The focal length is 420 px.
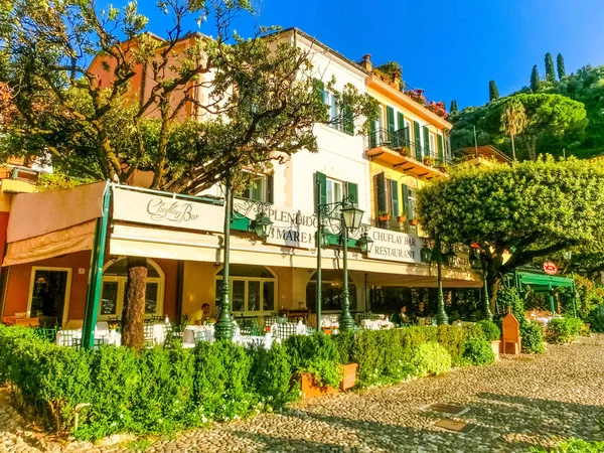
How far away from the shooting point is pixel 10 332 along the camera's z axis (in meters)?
7.62

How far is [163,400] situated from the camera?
5570 mm

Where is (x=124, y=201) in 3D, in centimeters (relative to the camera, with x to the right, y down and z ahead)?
(-313, -43, 743)

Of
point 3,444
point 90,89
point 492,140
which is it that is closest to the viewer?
point 3,444

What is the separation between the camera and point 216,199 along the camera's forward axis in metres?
9.77

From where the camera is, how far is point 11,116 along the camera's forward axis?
29.2 feet

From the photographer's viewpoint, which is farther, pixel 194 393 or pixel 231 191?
pixel 231 191

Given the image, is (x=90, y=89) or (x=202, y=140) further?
(x=202, y=140)

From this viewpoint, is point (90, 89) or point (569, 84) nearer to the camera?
point (90, 89)

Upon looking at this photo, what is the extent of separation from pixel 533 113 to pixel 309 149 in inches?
1734

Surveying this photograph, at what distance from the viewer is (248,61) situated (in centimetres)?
884

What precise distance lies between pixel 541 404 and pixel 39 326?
11329mm

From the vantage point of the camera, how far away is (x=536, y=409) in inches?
280

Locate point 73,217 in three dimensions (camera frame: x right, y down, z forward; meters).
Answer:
(-4.12, -0.15, 7.63)

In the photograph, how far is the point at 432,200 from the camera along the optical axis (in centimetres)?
1573

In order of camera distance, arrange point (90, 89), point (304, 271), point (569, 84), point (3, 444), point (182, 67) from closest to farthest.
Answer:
point (3, 444)
point (90, 89)
point (182, 67)
point (304, 271)
point (569, 84)

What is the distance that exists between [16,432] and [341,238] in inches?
331

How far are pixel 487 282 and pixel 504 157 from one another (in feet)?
56.7

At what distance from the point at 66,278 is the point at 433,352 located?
10.0 meters

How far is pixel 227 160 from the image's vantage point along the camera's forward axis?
872 cm

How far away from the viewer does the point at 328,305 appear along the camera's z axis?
17.6m

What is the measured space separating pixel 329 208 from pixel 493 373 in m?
7.26

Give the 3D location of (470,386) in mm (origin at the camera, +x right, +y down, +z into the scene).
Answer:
(3555, 3364, 8906)
